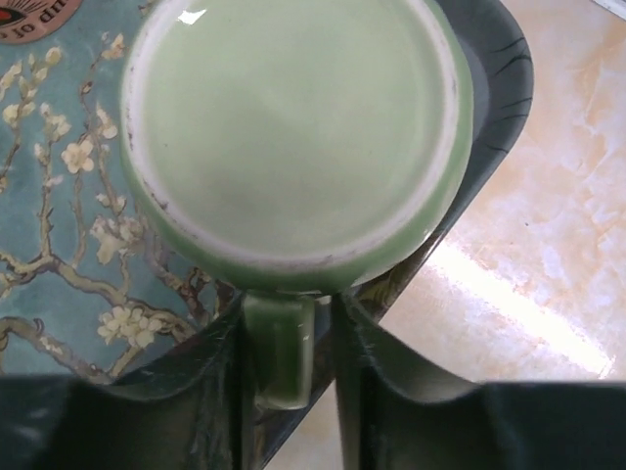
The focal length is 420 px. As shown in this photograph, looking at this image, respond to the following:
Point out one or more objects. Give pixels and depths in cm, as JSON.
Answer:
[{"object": "mug", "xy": [293, 127], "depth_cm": 11.2}]

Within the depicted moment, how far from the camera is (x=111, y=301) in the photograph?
0.178 m

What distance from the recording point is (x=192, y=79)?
11.4cm

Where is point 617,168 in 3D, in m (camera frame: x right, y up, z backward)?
(0.125, 0.027, -0.173)

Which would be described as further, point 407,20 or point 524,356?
point 524,356

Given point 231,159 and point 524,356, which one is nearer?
point 231,159

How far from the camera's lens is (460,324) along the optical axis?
0.174 meters

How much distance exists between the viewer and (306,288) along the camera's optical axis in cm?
11.3

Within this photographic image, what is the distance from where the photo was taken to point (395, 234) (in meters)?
0.109

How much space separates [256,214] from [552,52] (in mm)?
152

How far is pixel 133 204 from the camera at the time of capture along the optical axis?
0.180 metres

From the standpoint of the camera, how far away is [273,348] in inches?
4.74

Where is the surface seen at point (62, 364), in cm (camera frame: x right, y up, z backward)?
(-10.8, -5.6, -17.8)

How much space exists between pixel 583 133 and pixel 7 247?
0.251 meters

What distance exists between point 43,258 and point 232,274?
119mm

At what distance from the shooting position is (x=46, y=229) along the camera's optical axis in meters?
0.182

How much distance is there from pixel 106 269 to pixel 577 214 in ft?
0.651

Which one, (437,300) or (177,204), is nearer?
(177,204)
